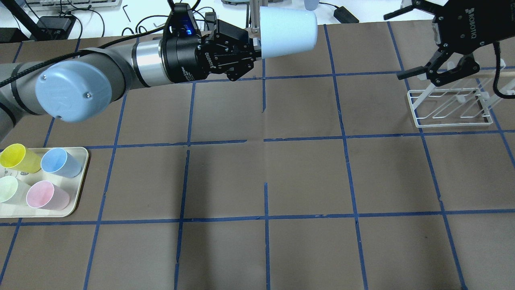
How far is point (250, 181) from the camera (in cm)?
83.1
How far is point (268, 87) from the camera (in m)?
0.961
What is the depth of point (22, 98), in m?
0.378
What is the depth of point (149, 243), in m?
0.770
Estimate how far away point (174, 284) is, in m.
0.725
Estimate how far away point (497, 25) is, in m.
0.356
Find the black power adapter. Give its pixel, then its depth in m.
(343, 15), 1.155 m
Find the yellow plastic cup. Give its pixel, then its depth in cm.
(18, 156), 85.3 cm
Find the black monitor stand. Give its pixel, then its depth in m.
(7, 35), 1.181 m
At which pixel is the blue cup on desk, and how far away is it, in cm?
(309, 5), 118.7 cm
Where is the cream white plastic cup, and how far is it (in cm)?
(13, 190), 78.2 cm
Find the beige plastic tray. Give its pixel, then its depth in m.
(33, 180), 0.866 m
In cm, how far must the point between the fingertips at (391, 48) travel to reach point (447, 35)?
7.2
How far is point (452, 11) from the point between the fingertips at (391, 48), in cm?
8.4
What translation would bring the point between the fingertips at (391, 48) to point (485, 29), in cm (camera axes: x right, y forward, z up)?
9.8, -5.8, 0.5
